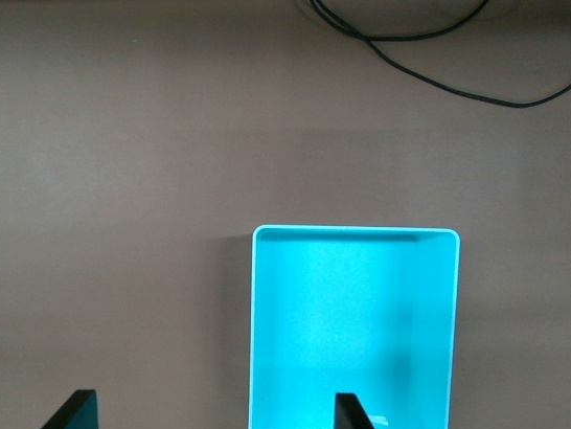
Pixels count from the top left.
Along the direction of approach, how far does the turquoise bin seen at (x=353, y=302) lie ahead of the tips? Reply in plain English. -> Approximately 40.7 cm.
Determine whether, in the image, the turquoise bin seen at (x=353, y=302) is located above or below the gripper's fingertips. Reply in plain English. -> In the image, the turquoise bin seen at (x=353, y=302) is above the gripper's fingertips.
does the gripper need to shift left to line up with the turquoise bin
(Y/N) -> N.
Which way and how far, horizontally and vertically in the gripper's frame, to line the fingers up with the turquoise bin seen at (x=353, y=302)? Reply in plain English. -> Go 16.8 cm right and 6.0 cm down.
